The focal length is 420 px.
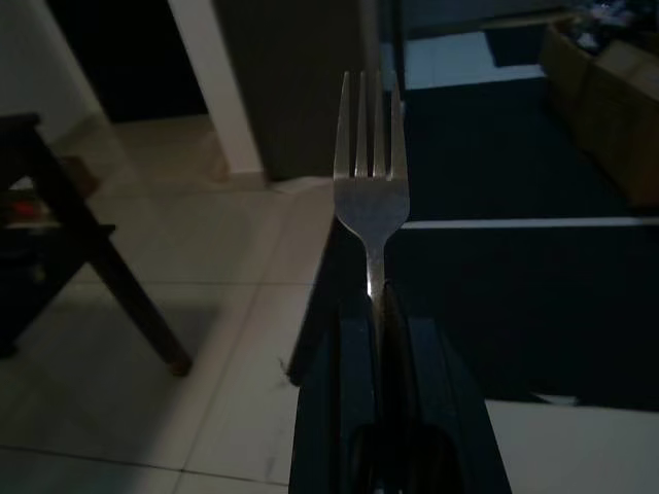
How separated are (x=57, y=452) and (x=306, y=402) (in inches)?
44.56

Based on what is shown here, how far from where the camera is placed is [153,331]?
0.91 metres

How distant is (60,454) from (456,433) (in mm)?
1142

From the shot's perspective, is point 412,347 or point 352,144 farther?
point 352,144

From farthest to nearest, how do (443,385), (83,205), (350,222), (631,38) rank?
(631,38), (83,205), (350,222), (443,385)

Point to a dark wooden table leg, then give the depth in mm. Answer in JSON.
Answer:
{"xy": [124, 288], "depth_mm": 837}

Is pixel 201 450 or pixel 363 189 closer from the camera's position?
pixel 363 189

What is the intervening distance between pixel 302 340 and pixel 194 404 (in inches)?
11.17

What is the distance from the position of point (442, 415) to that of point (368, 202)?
7.1 centimetres

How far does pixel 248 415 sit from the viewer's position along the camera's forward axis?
906 millimetres

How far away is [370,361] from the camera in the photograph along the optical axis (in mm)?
74

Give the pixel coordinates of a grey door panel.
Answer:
(299, 82)

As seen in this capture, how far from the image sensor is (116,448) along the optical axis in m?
0.91

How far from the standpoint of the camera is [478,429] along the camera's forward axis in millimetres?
68

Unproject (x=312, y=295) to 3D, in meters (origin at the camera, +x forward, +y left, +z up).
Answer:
(1.129, 0.048, -0.146)

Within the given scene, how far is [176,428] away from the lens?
0.92 m

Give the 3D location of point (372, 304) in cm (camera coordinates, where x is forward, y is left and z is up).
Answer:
(9.5, -0.9, -1.4)

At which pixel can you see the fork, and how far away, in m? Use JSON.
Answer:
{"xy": [370, 211], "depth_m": 0.124}

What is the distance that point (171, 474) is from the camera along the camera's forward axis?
33.24 inches

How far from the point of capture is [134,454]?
89.1 centimetres
